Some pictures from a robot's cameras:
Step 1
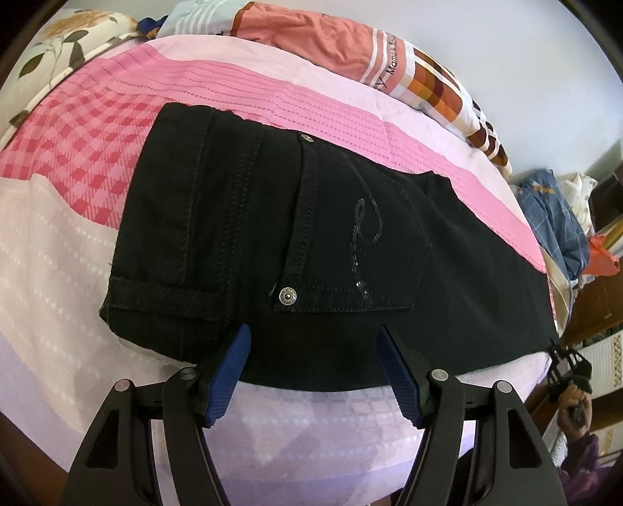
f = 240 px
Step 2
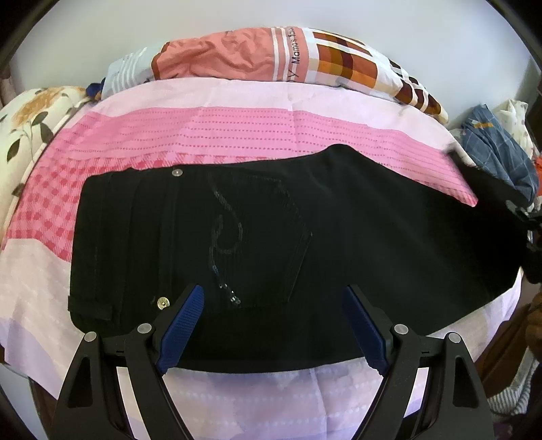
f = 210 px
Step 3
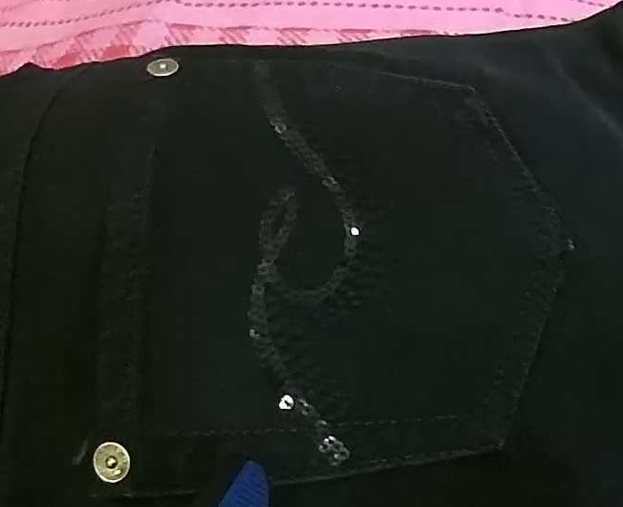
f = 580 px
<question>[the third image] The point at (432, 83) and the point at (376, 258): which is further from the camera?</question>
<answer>Looks like the point at (432, 83).</answer>
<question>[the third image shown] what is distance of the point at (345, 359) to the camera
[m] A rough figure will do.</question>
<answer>Estimated at 0.14 m.</answer>
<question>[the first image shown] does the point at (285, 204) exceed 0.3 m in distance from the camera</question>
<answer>No</answer>
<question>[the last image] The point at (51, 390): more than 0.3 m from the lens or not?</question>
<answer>No</answer>
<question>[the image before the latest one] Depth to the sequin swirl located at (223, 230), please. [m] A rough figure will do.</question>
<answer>Roughly 0.16 m.</answer>
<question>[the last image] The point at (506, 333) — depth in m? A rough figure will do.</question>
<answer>Estimated at 0.14 m.</answer>
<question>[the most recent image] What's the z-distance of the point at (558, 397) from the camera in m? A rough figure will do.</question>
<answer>I'd say 0.13 m.</answer>
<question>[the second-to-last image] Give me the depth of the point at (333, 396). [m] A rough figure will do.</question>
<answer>Depth: 0.12 m.</answer>
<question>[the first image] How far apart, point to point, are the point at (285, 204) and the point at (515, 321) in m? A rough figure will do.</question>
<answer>About 0.34 m apart.</answer>
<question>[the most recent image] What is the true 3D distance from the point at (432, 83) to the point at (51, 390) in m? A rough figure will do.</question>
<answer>roughly 0.14 m</answer>
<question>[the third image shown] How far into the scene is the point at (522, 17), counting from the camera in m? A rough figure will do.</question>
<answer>0.23 m or so.</answer>
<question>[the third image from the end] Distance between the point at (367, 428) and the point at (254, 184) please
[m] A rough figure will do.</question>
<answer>0.16 m</answer>
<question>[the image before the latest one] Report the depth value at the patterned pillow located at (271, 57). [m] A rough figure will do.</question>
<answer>Close to 0.34 m.</answer>
